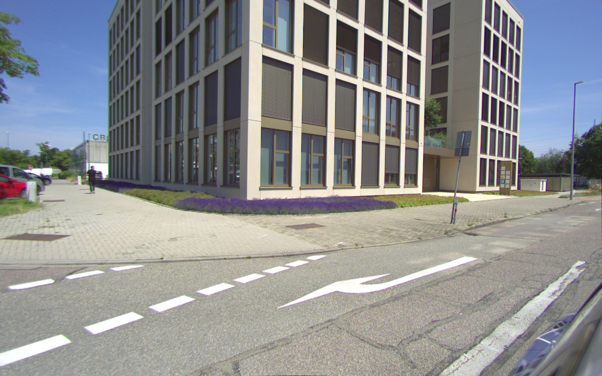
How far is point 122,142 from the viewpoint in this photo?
39.8 metres

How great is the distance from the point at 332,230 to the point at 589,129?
102m

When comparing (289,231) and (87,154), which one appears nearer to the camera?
(289,231)

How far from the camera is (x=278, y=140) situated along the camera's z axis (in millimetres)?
17153

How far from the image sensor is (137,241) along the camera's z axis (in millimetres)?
7464

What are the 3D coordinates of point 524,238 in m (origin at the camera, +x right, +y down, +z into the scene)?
(6.66, 1.52, 9.11)

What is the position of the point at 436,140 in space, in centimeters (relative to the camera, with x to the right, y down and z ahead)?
(1487, -453, 3306)

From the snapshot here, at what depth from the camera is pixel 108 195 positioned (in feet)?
67.5

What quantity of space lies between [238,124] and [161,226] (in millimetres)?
8128

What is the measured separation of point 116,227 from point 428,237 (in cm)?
925

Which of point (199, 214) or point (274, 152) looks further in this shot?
point (274, 152)

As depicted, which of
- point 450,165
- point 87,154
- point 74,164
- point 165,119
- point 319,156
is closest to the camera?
point 319,156

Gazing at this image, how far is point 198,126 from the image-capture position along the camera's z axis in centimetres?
1987

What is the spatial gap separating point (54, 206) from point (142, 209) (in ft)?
14.6

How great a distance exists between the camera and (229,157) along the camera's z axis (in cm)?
1777

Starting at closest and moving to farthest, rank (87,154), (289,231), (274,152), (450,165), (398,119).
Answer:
(289,231)
(274,152)
(398,119)
(450,165)
(87,154)

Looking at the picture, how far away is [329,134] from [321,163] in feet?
5.86

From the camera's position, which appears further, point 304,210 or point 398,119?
point 398,119

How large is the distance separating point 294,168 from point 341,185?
419 cm

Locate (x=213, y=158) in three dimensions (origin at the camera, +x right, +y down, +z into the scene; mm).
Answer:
(-5029, -1525, 18849)

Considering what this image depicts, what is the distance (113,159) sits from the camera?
43.9 m

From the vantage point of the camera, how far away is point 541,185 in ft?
148

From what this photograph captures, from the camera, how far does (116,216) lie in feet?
35.8
